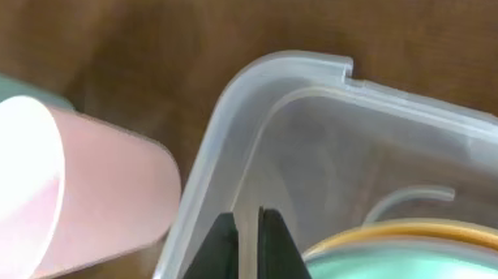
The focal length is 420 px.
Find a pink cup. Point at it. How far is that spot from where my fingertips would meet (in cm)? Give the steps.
Where the fingertips would meet: pixel (236, 234), depth ≈ 9.5 cm
Pink cup: pixel (68, 193), depth ≈ 16.1 cm
Forward = object depth - fingertip depth = 16.1 - 9.5 = 6.6 cm
Right of the fingertips ≈ -6.4 cm
Down from the fingertips ≈ 0.9 cm
Distance = √(forward² + right² + down²) = √(6.6² + (-6.4)² + 0.9²) = 9.2 cm
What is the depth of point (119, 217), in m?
0.188
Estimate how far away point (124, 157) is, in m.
0.195
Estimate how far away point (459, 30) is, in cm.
17.2
